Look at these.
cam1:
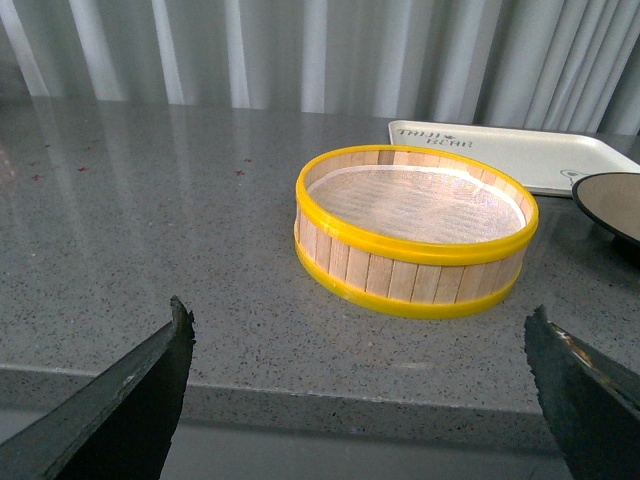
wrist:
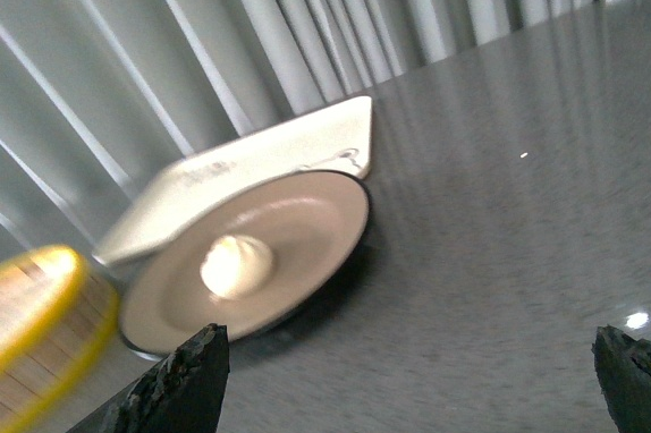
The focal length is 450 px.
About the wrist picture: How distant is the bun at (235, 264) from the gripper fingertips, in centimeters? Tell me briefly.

26.8 cm in a straight line.

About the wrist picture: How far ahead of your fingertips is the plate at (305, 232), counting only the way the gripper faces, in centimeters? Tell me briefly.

That'd be 27.7 cm.

